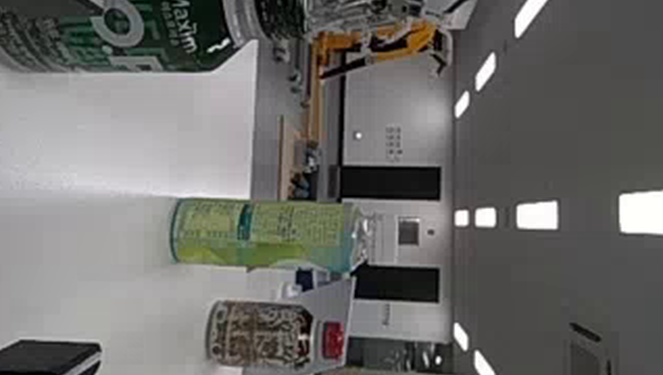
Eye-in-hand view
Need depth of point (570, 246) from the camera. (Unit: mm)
4114
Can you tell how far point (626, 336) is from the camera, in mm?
3222
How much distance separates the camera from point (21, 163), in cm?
20.5
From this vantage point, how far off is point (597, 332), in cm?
361.2
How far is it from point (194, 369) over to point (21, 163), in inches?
11.4
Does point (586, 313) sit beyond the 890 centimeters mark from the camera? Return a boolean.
false
